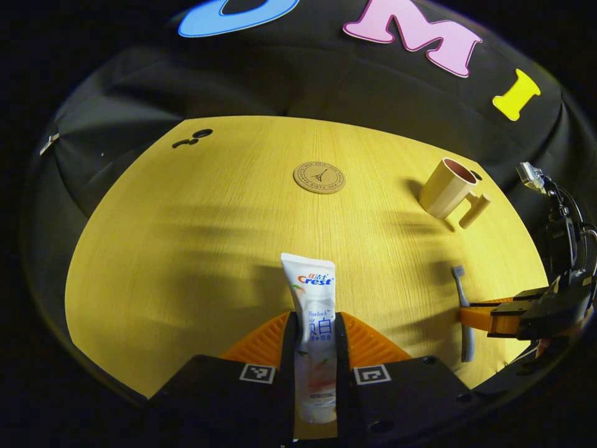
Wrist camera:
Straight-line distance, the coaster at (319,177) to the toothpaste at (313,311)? 272 millimeters
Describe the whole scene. A wide-angle view shows a light wooden table with a round coaster and a mug on it, in front of a dark backdrop with colourful letters. In the foreground, a gripper with orange fingers holds a white toothpaste tube. On the right, another gripper holds a toothbrush.
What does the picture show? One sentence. A gripper holds a tube of Crest toothpaste over a wooden table with a coaster and a mug, while a second gripper holds a toothbrush at the right.
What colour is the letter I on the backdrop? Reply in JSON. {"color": "yellow"}
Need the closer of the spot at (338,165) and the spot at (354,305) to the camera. the spot at (354,305)
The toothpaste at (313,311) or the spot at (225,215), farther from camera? the spot at (225,215)
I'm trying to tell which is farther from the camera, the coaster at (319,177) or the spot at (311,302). the coaster at (319,177)
